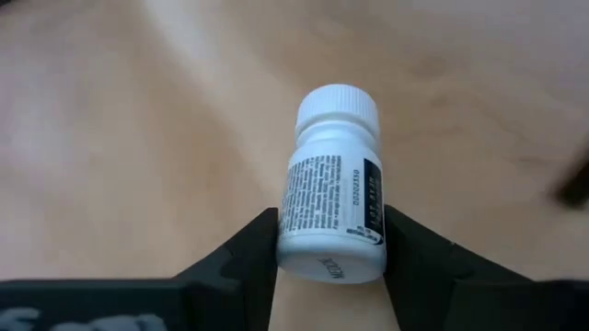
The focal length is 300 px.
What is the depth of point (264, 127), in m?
0.174
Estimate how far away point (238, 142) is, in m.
0.171
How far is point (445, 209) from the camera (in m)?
0.125
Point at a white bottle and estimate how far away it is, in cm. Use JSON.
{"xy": [333, 184], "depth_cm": 9.3}
